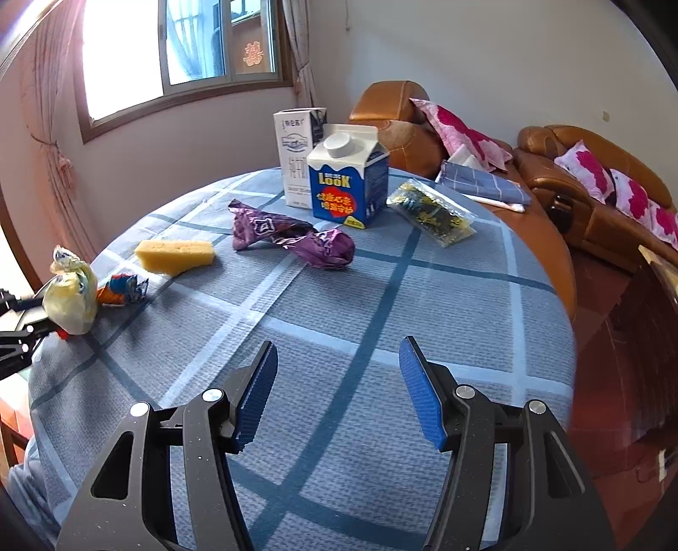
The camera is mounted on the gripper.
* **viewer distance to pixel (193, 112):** 120 centimeters
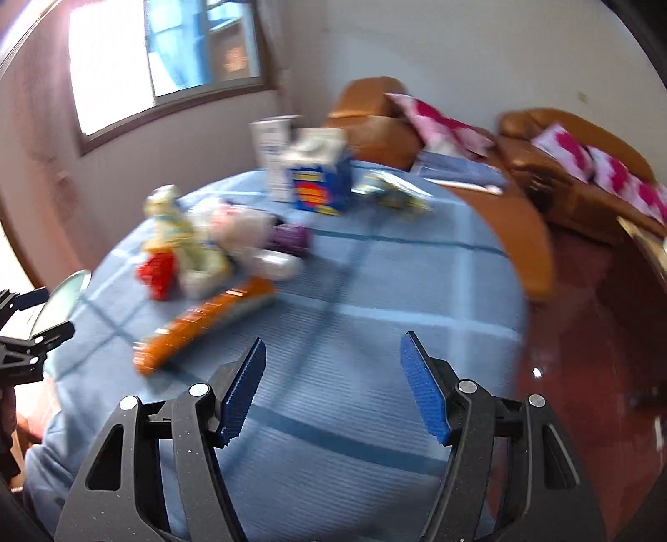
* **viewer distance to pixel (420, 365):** 9 centimeters
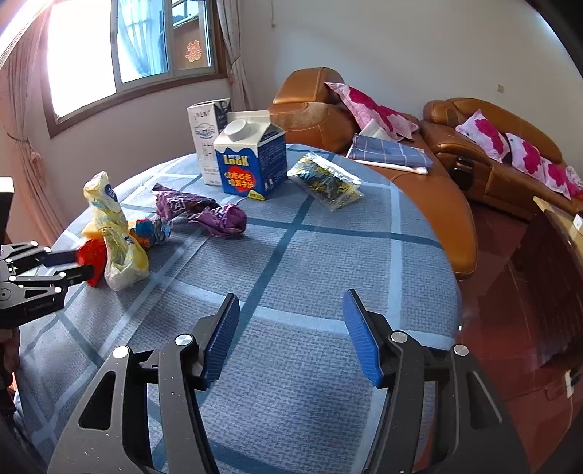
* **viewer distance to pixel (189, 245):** 23 centimeters
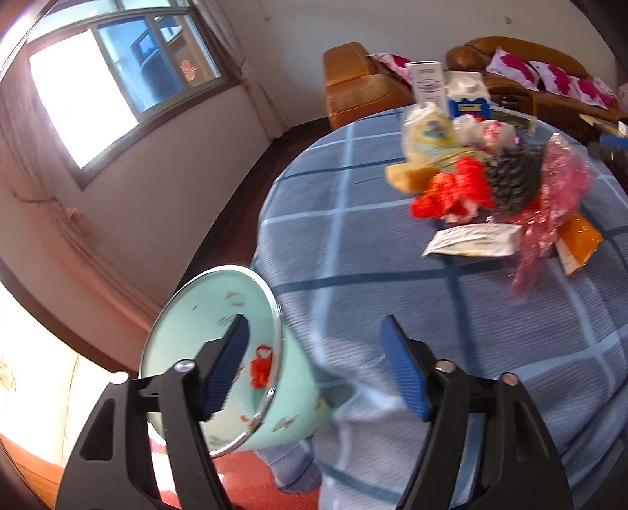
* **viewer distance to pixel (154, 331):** 27 centimeters
